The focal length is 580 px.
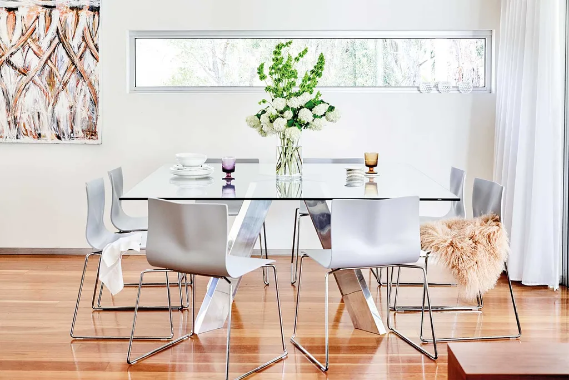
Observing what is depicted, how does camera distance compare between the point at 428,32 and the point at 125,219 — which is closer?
the point at 125,219

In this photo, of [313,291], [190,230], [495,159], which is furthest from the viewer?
[495,159]

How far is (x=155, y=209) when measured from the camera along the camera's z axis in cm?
262

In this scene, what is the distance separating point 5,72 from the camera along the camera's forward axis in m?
4.62

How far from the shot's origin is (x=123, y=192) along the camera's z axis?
14.8ft

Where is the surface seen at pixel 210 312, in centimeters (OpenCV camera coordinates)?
(-40, 66, 315)

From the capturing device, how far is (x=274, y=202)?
474 centimetres

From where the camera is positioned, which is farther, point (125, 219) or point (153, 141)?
point (153, 141)

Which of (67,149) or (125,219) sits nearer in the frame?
(125,219)

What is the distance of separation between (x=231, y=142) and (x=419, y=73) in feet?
5.27

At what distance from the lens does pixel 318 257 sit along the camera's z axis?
285 cm

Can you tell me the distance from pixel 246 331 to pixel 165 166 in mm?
1388

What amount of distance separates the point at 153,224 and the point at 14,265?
2376 millimetres

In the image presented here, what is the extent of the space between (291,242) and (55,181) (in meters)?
1.99

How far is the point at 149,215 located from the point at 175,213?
0.15m

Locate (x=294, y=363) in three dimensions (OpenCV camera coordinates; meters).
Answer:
(0.05, 0.82, 2.76)

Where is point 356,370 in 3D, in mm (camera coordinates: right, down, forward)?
(331, 827, 2682)

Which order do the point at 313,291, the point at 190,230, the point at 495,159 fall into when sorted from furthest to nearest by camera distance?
the point at 495,159 > the point at 313,291 > the point at 190,230

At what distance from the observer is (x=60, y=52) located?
15.1ft

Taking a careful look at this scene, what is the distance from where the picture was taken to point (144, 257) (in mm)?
4691

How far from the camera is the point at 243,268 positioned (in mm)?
2695

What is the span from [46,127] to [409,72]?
294 cm

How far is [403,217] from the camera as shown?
2.70 m
